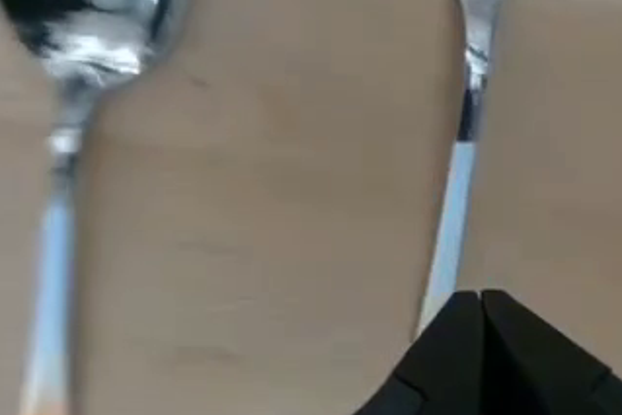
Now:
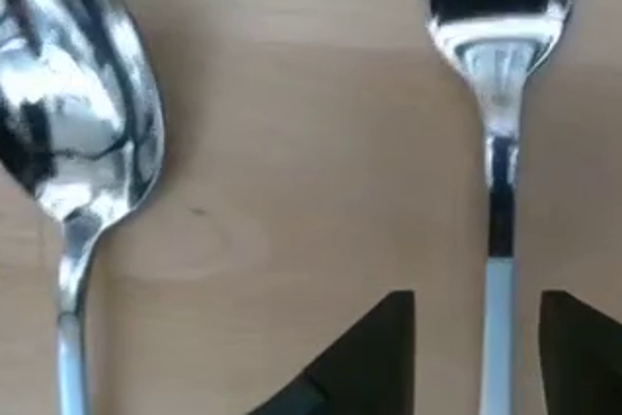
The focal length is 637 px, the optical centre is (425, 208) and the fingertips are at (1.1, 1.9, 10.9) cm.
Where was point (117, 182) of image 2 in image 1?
[132, 46]
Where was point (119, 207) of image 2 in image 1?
[127, 71]
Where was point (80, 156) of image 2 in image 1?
[100, 16]
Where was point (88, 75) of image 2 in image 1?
out of view
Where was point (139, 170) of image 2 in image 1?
[157, 37]
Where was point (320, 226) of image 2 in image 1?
[309, 106]
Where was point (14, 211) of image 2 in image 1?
[0, 63]
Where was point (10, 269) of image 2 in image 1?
out of view
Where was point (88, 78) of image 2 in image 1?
out of view
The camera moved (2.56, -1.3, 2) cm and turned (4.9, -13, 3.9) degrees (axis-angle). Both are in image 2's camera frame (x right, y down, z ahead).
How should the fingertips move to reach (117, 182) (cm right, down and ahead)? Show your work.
Same point in image 1: (132, 46)
Lens distortion: small
With the camera's turn undone = (132, 46) rotated by (-4.9, 13, -3.9) degrees = (289, 126)
Parallax in x = 289 - 117 = 172 px
Pixels from centre = 289 - 425 = -136 px
Depth = (focal length · move right - pixels from centre · move ahead) / parallax = (637 · 2.56 - (-136) · 2) / 172 = (1630.72 - (-272)) / 172 = 1902.72 / 172 = 11.1 cm
Right of the camera = (x - centre x) · depth / focal length = (117 - 425) · 11.1 / 637 = -5.4 cm
Down from the camera = (y - centre y) · depth / focal length = (182 - 208) · 11.1 / 637 = -0.5 cm
From the fingertips = (right, down, depth) - fingertips = (-5.4, -0.5, 11.1) - (1.1, 1.9, 10.9) = (-6.5, -2.4, 0.2) cm
Between the fingers? no
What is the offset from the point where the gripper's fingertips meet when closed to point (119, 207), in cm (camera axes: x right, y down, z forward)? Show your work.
Same point in image 1: (127, 71)
Lens distortion: small
With the camera's turn undone = (127, 71) rotated by (-4.9, 13, -3.9) degrees = (285, 149)
Parallax in x = 285 - 119 = 166 px
Pixels from centre = 285 - 425 = -140 px
Depth = (focal length · move right - pixels from centre · move ahead) / parallax = (637 · 2.56 - (-140) · 2) / 166 = (1630.72 - (-280)) / 166 = 1910.72 / 166 = 11.5 cm
Right of the camera = (x - centre x) · depth / focal length = (119 - 425) · 11.5 / 637 = -5.5 cm
Down from the camera = (y - centre y) · depth / focal length = (207 - 208) · 11.5 / 637 = 0.0 cm
From the fingertips = (right, down, depth) - fingertips = (-5.5, 0.0, 11.5) - (1.1, 1.9, 10.9) = (-6.6, -1.9, 0.6) cm
Between the fingers? no
